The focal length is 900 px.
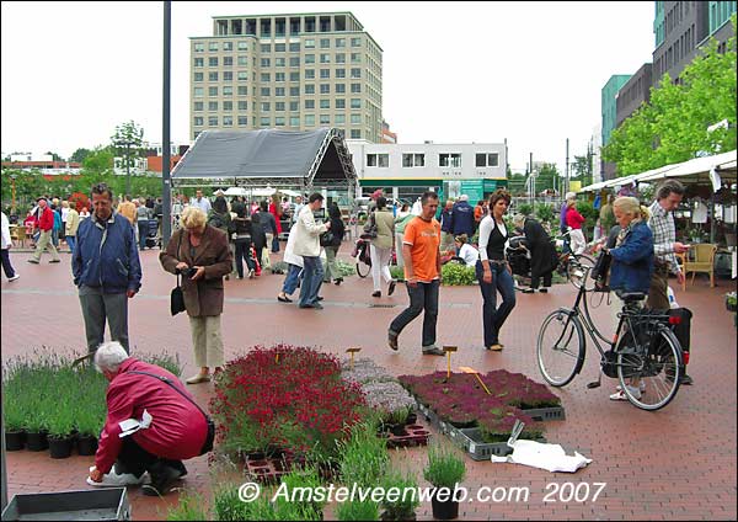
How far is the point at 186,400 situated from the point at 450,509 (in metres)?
1.87

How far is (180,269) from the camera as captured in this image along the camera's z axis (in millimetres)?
8727

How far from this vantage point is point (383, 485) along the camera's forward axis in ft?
16.1

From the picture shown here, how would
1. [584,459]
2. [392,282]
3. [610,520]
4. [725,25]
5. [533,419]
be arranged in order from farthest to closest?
[725,25] → [392,282] → [533,419] → [584,459] → [610,520]

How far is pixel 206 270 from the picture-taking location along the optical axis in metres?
8.77

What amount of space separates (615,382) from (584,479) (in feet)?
10.8

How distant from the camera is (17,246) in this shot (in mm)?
35219

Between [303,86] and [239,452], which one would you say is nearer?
[239,452]

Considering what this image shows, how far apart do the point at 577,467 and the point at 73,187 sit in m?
68.3

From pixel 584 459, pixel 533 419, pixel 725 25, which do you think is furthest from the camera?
pixel 725 25

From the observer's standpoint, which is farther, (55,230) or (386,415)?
(55,230)

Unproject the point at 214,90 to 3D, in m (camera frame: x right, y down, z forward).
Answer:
(-2.35, -2.60, 13.69)

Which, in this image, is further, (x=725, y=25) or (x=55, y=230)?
(x=725, y=25)

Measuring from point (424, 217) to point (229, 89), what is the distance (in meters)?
3.93

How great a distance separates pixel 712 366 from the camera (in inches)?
176

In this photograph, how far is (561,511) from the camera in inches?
198

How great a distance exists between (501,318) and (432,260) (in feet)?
4.19

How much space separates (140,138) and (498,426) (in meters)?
51.4

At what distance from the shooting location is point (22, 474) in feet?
20.4

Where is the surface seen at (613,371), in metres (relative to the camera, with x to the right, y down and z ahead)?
(2.16, 0.98, 7.95)

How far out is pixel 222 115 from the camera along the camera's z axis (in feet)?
41.5

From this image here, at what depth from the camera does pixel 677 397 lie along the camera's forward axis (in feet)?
25.8

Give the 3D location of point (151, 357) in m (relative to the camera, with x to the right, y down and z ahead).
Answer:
(-2.26, 1.00, 9.34)
